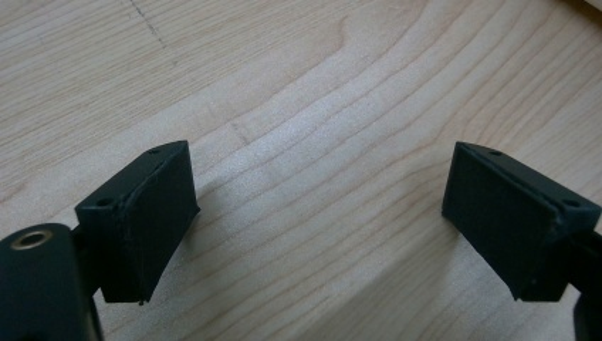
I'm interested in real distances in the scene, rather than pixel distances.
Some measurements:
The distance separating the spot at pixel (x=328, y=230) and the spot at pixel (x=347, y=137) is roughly 35 mm.
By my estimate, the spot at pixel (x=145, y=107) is 117 mm from the camera.
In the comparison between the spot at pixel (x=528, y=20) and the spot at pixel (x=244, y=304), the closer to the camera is the spot at pixel (x=244, y=304).
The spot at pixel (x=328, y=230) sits 99 mm from the camera.
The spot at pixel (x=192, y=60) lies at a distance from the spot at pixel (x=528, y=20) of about 150 mm.
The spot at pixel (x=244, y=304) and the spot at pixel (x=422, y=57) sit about 116 mm from each other.
